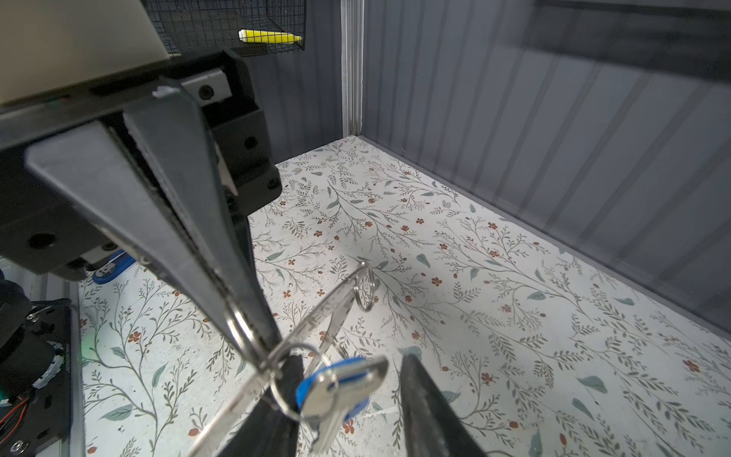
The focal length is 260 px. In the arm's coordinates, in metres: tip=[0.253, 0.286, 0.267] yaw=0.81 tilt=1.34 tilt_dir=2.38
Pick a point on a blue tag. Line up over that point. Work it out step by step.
Blue tag: pixel (303, 389)
Where the gripper would land: below the picture
Gap right in the picture ~ -0.012 m
Gap up in the picture ~ -0.015 m (as if seen from straight overhead; perspective puts the point's pixel above the landing spot)
Picture right, in the arm's axes = (cos(yaw), sin(yaw)) = (cos(0.81), sin(0.81)) = (0.689, 0.724)
Picture up, in the arm's axes = (-sin(yaw), cos(yaw)) = (-0.724, 0.689)
Move = gap right * picture right + gap up * picture up = -0.012 * (0.689, 0.724) + (-0.015) * (-0.724, 0.689) = (0.003, -0.019) m
New position = tip + move = (0.253, 0.286) + (0.003, -0.019) = (0.256, 0.267) m
Distance to move = sqrt(0.003**2 + (-0.019)**2) = 0.019 m
Lined up to begin with (within 0.02 m)? 0.019 < 0.02, so yes
